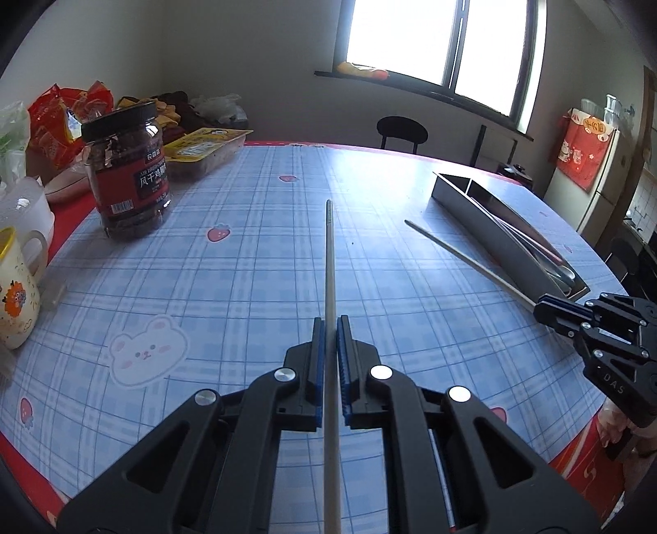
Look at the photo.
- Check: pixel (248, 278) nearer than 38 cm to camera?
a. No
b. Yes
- b
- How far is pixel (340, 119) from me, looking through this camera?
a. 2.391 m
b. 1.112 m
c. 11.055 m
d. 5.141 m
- b
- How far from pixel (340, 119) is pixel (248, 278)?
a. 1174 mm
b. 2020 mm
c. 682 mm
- a
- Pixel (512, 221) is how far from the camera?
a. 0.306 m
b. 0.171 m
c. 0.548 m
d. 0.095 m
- a
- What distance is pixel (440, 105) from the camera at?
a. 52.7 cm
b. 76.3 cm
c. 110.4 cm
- c
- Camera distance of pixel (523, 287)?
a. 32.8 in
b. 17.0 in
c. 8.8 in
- c
